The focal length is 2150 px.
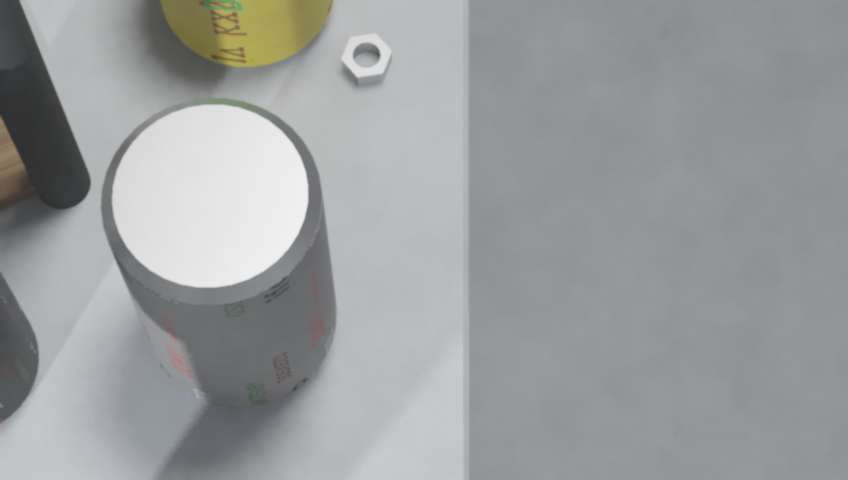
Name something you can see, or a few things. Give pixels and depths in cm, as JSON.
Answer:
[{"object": "nut", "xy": [362, 47], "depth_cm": 78.4}]

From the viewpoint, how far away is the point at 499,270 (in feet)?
5.705

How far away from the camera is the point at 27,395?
0.738 m

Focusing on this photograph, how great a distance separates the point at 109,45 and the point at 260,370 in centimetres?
15.6

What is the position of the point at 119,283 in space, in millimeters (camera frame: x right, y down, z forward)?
(-107, 15, 758)

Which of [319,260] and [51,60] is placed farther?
[51,60]

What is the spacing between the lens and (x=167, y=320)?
65.7cm

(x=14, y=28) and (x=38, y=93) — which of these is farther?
(x=38, y=93)

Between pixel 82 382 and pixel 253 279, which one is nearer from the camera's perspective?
pixel 253 279

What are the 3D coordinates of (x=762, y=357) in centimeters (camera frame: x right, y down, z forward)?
(26.9, 9.3, 171.4)

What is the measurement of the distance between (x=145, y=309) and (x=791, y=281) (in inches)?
44.77

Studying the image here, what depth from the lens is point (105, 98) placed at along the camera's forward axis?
782 millimetres

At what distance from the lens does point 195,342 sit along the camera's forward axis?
0.670m

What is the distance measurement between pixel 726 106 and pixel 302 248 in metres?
1.192

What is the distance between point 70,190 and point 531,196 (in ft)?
3.374

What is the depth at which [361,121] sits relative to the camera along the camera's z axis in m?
0.779

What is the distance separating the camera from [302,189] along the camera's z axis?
2.097ft

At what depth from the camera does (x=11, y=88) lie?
66.7 centimetres
